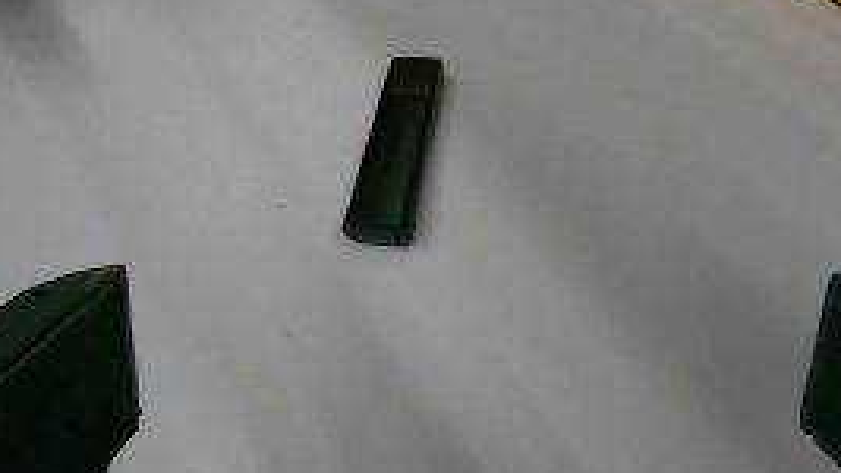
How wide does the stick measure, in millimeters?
17 millimeters
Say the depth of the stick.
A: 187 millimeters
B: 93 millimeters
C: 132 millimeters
A
